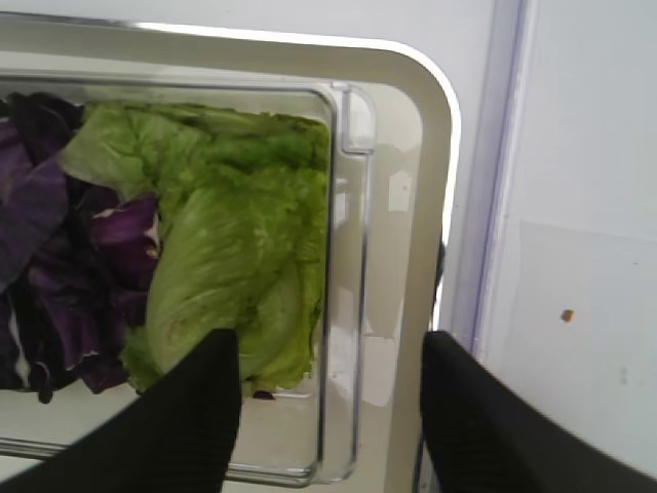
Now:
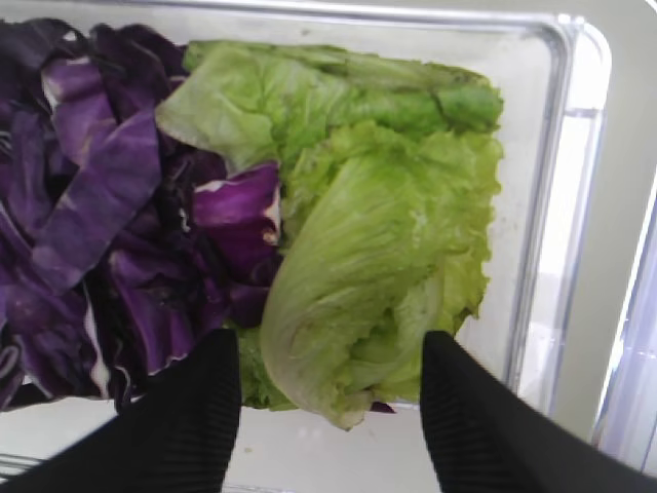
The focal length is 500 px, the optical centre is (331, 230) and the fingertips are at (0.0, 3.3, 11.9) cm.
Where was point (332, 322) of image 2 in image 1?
[201, 319]
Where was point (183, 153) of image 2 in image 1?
[85, 189]
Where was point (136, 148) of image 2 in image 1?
[46, 185]
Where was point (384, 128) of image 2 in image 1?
[223, 165]
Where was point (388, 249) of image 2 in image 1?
[236, 258]
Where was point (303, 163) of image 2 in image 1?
[169, 193]
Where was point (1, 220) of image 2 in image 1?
out of view
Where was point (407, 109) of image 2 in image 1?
[248, 150]
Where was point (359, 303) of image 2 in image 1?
[221, 303]
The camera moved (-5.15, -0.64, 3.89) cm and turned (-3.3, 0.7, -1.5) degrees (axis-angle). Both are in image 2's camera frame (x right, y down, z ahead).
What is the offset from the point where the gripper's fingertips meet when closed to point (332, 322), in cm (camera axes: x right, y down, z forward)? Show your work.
Same point in image 1: (201, 319)
Lens distortion: small
Without the rotation = (201, 319) rotated by (3.3, -0.7, 1.5) degrees = (194, 286)
Disparity in x = 194 - 332 = -138 px
Pixels from centre = 194 - 331 = -137 px
Depth = (focal length * move right - pixels from centre * move ahead) / disparity = (500 * (-5.15) - (-137) * 3.89) / (-138) = (-2575 - (-532.93)) / (-138) = -2042.07 / (-138) = 14.8 cm
Right of the camera = (x - centre x) * depth / focal length = (332 - 331) * 14.8 / 500 = 0.0 cm
Down from the camera = (y - centre y) * depth / focal length = (322 - 230) * 14.8 / 500 = 2.7 cm
Offset = (right, down, depth) - fingertips = (0.0, 2.7, 14.8) - (0.0, 3.3, 11.9) = (0.0, -0.6, 2.9) cm
Between the fingers? no
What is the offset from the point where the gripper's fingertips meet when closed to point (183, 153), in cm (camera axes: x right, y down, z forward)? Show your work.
Same point in image 1: (85, 189)
Lens distortion: small
Without the rotation = (85, 189) rotated by (3.3, -0.7, 1.5) degrees = (77, 153)
Disparity in x = 77 - 183 = -106 px
Pixels from centre = 77 - 331 = -254 px
Depth = (focal length * move right - pixels from centre * move ahead) / disparity = (500 * (-5.15) - (-254) * 3.89) / (-106) = (-2575 - (-988.06)) / (-106) = -1586.94 / (-106) = 15.0 cm
Right of the camera = (x - centre x) * depth / focal length = (183 - 331) * 15.0 / 500 = -4.4 cm
Down from the camera = (y - centre y) * depth / focal length = (153 - 230) * 15.0 / 500 = -2.3 cm
Offset = (right, down, depth) - fingertips = (-4.4, -2.3, 15.0) - (0.0, 3.3, 11.9) = (-4.4, -5.6, 3.1) cm
Between the fingers? no
